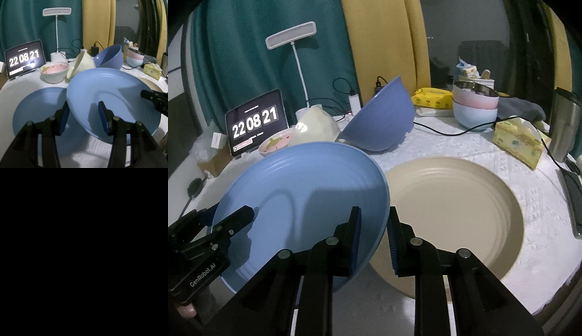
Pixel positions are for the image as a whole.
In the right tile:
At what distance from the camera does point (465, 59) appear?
61.3 cm

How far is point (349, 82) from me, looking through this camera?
46.0 cm

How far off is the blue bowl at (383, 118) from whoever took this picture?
21.8 cm

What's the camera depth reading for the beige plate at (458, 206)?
17.2 cm

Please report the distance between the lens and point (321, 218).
14.5 cm

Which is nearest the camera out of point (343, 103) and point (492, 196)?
point (492, 196)

